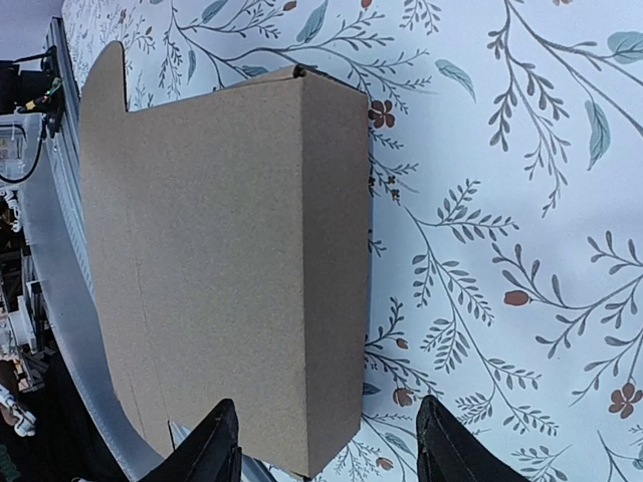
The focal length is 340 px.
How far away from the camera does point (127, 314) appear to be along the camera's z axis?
0.16 m

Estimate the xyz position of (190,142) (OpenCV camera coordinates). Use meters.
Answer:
(-0.053, -0.039, 0.126)

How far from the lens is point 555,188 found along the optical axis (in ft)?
0.38

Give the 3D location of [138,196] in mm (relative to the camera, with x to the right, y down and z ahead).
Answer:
(-86, -20, 142)

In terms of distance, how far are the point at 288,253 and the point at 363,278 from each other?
5.0 centimetres

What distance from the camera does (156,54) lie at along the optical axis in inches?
9.43

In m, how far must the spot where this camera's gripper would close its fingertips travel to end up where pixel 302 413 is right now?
0.04

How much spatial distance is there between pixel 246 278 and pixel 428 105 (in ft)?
0.35

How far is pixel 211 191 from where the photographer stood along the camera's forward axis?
4.96 inches

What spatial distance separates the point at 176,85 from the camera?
22.8 cm

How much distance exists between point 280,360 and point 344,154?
85 millimetres

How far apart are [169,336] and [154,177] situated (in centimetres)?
7.7

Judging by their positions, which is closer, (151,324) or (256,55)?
(151,324)

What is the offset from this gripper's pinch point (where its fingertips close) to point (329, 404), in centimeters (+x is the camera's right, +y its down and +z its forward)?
(0.1, 2.2, 5.0)

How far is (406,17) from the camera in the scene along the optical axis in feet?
0.44

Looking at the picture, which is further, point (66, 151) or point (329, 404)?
point (66, 151)

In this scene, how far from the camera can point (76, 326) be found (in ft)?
1.55

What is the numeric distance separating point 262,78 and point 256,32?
9.8 centimetres

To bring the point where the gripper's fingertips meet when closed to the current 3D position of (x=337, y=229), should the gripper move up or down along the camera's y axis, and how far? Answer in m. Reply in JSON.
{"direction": "up", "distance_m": 0.056}

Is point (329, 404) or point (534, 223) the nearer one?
point (534, 223)

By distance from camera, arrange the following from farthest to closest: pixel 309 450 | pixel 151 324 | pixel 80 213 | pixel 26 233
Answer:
pixel 26 233 → pixel 80 213 → pixel 151 324 → pixel 309 450

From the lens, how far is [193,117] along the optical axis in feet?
0.41

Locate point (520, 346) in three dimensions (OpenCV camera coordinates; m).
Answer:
(0.088, 0.048, 0.131)

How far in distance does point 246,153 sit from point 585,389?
0.582 ft

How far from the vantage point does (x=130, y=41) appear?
0.866 feet

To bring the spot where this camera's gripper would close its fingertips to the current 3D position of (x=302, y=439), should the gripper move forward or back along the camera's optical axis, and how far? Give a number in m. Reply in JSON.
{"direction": "forward", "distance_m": 0.040}

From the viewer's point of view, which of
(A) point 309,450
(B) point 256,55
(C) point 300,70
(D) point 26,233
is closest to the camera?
(C) point 300,70
